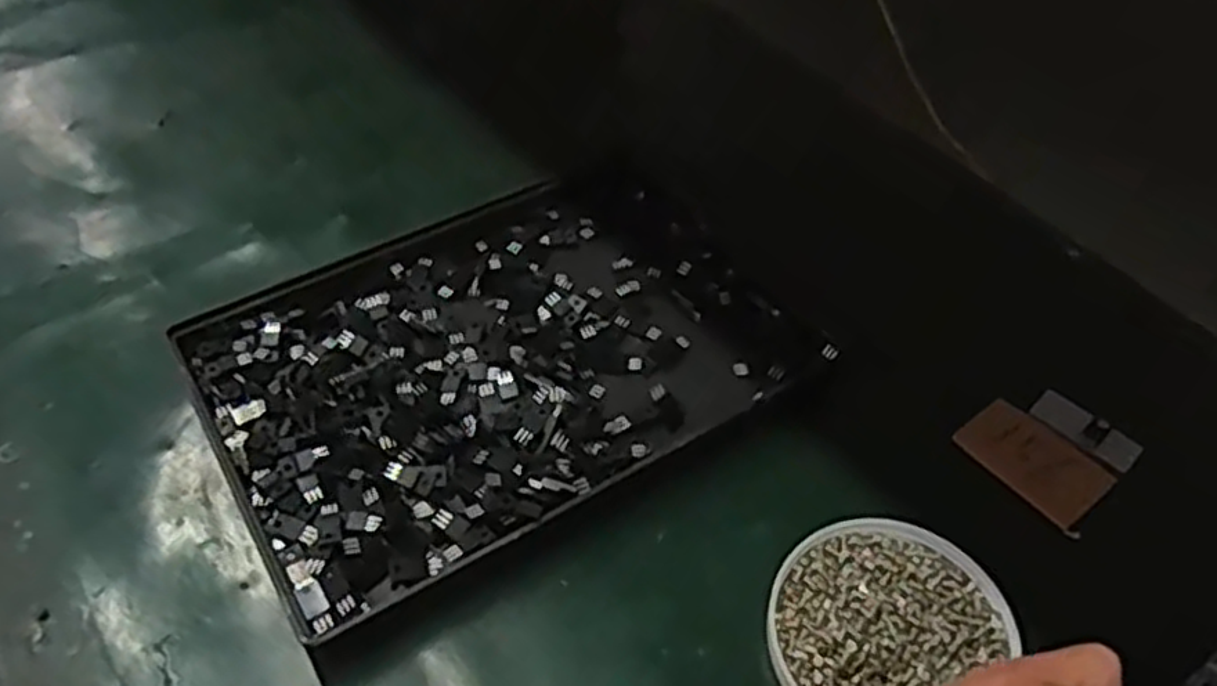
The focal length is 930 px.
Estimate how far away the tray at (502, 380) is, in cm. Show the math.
Edge pixels: (287, 616), (837, 345)
Real span: about 31.0 cm
Span in pixels = sqrt((837 - 287)^2 + (616 - 345)^2) = 613 px
Distance = focal length * real span / span in pixels = 930 * 31.0 / 613 = 47.0 cm
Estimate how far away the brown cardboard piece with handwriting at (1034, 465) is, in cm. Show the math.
Edge pixels: (976, 414), (1093, 507)
Real span: about 7.2 cm
Span in pixels = sqrt((1093 - 976)^2 + (507 - 414)^2) = 149 px
Distance = focal length * real span / span in pixels = 930 * 7.2 / 149 = 44.9 cm
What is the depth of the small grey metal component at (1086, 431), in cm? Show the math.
Edge pixels: (1038, 398), (1135, 462)
Real span: about 5.8 cm
Span in pixels = sqrt((1135 - 1038)^2 + (462 - 398)^2) = 116 px
Distance = focal length * real span / span in pixels = 930 * 5.8 / 116 = 46.5 cm
